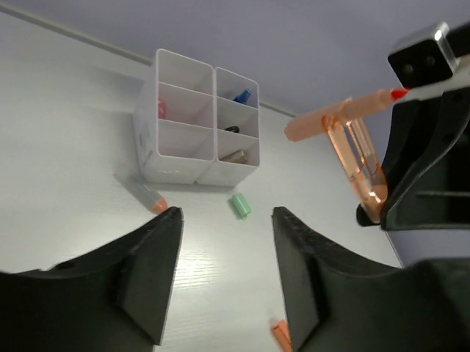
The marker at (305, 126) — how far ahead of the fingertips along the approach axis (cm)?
5.1 cm
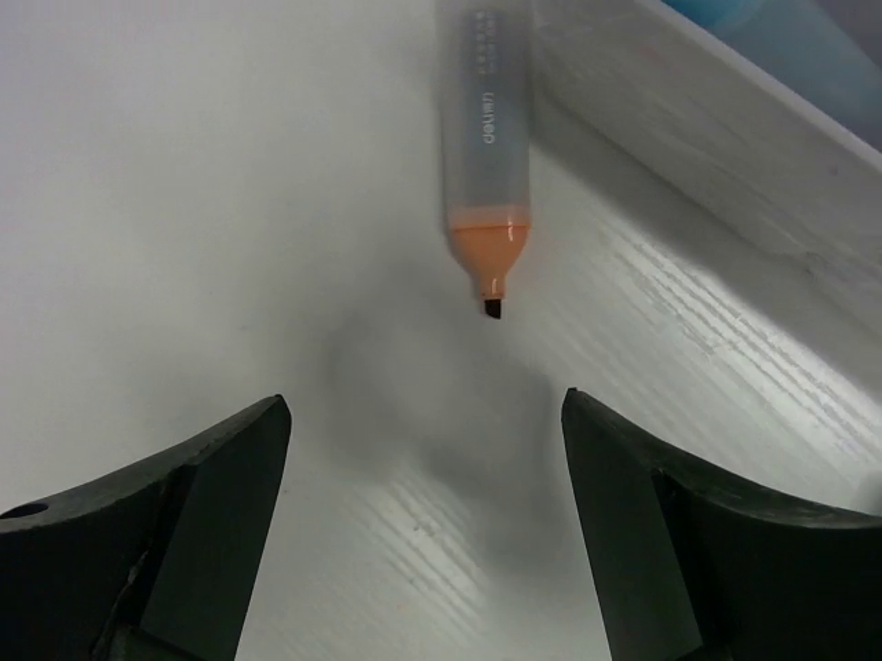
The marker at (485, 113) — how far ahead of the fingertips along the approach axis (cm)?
6.5 cm
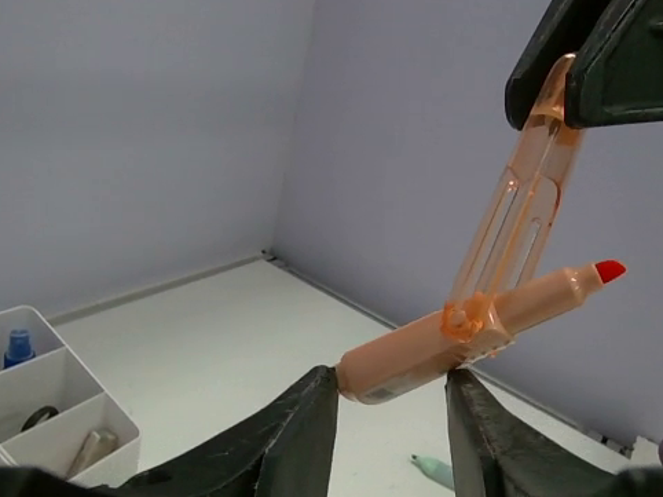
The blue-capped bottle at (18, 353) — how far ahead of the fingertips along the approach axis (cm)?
18.1 cm
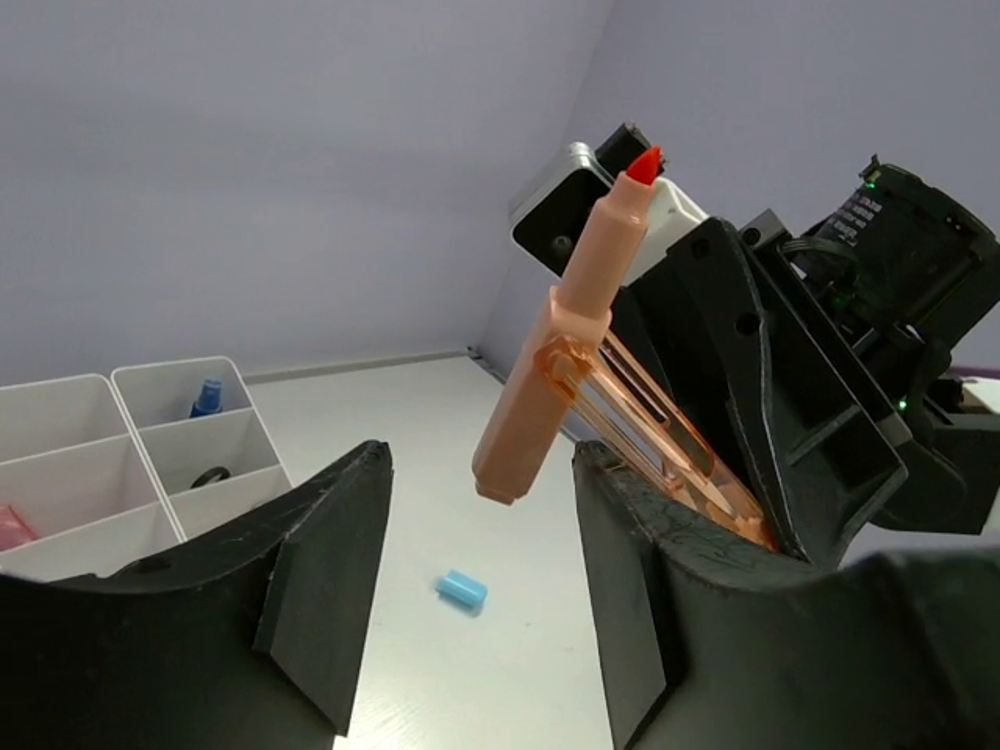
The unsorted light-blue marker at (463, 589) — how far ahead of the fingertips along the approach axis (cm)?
12.1 cm
